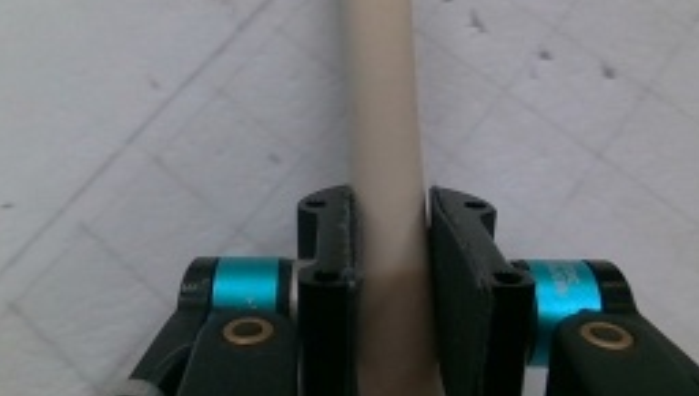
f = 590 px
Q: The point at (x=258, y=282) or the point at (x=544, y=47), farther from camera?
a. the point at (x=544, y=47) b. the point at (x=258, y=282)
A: a
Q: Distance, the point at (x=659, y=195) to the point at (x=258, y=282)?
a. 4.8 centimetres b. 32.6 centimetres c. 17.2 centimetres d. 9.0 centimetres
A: d
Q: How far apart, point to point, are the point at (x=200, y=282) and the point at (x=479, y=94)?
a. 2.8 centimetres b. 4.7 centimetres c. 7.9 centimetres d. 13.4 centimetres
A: c
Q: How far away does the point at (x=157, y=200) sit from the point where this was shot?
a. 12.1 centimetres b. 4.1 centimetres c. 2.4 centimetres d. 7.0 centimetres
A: a
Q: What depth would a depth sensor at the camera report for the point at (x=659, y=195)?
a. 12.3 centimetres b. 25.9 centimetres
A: a
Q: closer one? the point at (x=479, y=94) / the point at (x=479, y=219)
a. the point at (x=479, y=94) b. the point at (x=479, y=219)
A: b
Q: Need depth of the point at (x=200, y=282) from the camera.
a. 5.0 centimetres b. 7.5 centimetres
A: b
